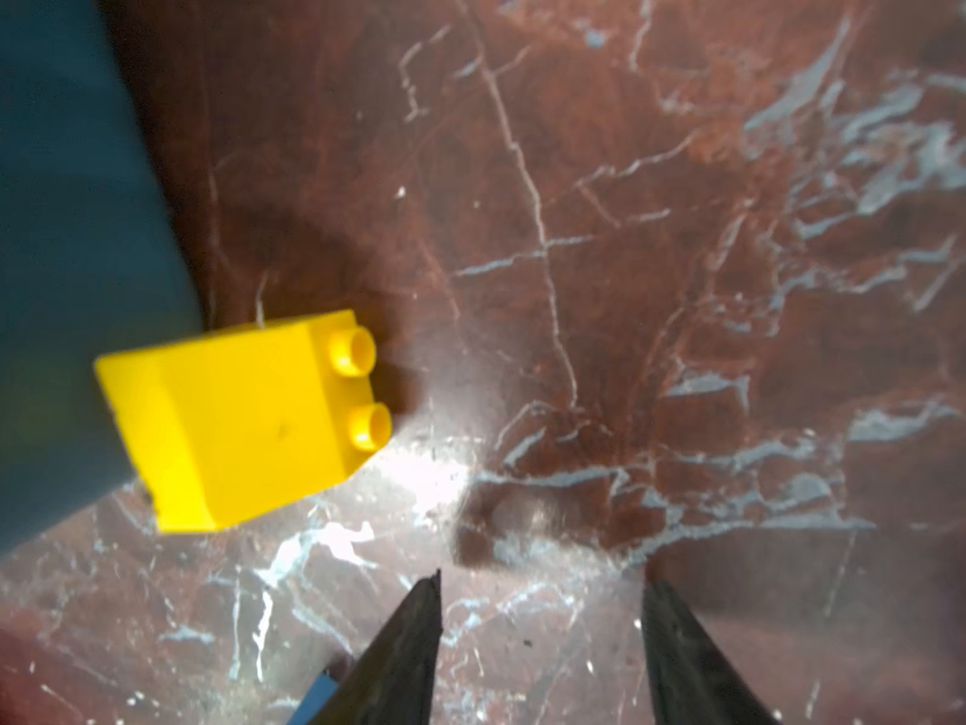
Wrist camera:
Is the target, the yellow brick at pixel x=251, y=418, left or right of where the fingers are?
Left
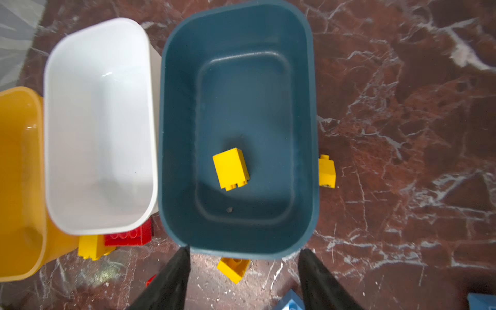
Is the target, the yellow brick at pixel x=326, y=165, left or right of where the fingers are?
Right
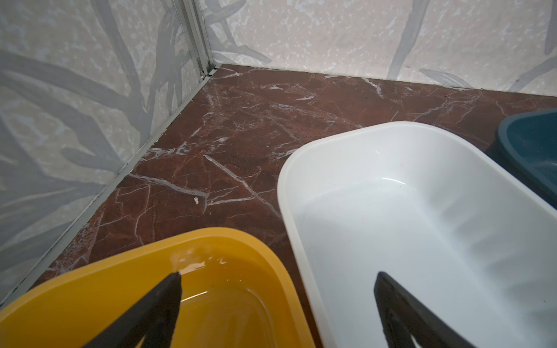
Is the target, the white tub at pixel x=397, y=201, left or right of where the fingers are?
Right
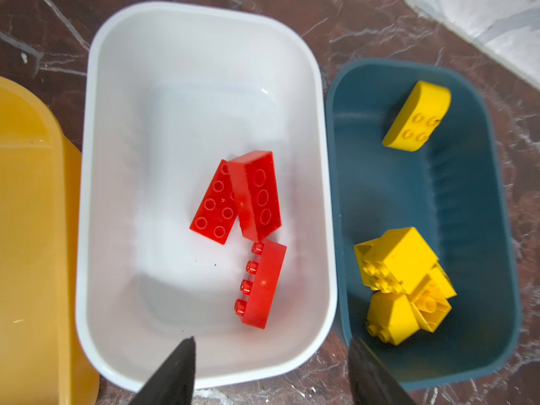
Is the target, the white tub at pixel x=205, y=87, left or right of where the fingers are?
Left
